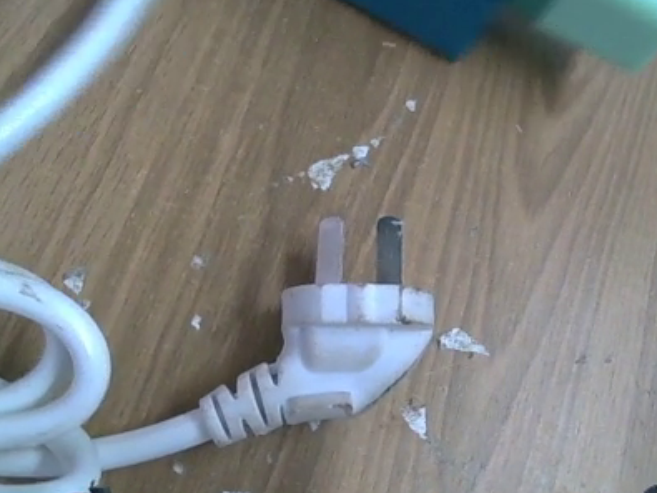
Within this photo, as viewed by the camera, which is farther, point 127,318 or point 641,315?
point 641,315

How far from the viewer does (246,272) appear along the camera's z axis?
6.54 inches

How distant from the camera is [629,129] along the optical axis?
0.208m

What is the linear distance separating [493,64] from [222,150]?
90 millimetres

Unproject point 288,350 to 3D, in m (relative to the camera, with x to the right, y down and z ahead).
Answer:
(-0.008, 0.022, 0.139)

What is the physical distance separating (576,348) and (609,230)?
1.58 inches

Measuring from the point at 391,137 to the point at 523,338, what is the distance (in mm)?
68

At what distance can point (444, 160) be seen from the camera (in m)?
0.189

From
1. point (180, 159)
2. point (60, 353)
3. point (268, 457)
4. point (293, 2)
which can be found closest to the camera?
point (60, 353)

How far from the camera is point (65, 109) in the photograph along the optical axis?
6.80 inches

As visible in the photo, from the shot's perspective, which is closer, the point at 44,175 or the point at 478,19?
the point at 44,175

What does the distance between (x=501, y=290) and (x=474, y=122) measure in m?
0.053

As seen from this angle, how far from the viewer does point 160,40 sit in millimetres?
185

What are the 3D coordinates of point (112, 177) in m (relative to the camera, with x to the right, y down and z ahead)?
(-0.054, -0.017, 0.168)

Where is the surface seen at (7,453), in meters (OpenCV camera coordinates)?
(-0.062, 0.040, 0.127)

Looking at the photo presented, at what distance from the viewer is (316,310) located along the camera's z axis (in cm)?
13.5

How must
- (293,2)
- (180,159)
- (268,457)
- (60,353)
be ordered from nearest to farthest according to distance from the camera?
(60,353), (268,457), (180,159), (293,2)

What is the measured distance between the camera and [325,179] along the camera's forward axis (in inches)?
7.08

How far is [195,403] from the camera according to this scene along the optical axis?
0.499 feet

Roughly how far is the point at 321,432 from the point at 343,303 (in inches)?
1.52

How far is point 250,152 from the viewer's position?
0.178 metres

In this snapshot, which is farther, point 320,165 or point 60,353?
point 320,165
